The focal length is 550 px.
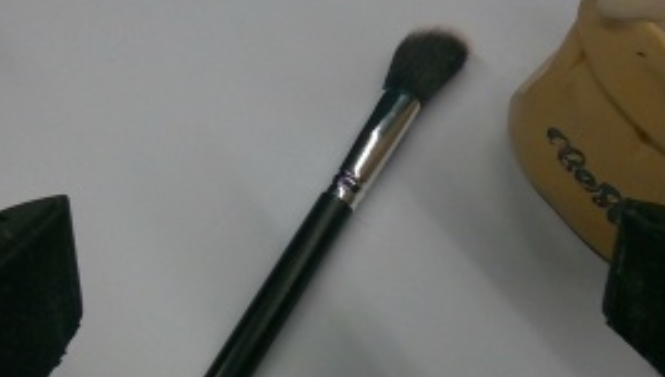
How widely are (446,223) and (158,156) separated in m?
0.105

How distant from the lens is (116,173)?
19.5cm

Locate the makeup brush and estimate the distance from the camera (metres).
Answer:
(328, 218), 0.170 metres

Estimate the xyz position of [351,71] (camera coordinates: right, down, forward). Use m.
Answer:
(0.007, -0.045, 0.209)

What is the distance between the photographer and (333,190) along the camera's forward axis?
17.4cm

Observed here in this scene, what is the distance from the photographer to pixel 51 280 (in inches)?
3.07

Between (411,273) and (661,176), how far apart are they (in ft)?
0.240

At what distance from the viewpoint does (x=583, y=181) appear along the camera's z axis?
148 mm

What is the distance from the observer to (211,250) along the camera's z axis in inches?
7.05

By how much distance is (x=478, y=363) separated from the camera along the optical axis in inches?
6.25

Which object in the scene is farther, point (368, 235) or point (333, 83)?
point (333, 83)

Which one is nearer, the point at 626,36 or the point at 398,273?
the point at 626,36

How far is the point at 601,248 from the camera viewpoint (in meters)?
0.161

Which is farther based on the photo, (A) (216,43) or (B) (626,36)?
(A) (216,43)

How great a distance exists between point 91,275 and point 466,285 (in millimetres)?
122

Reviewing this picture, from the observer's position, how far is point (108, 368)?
0.164m

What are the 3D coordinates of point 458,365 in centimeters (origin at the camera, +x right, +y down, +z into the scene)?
(3.6, 5.1, 15.9)

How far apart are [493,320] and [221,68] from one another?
13.6 centimetres
